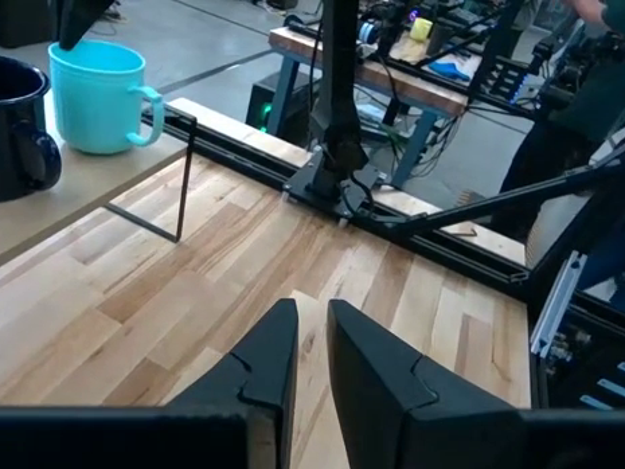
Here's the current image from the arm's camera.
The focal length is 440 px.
Out of the teal mug and the handle @ [38, 136], which one is the farther away?
Answer:
The teal mug, by depth.
I'm wondering how far the teal mug @ [101, 92] is from the handle @ [38, 136]. Report lengths in m.
Answer:
0.097 m or so.
width of the teal mug in m?
Answer:
0.100 m
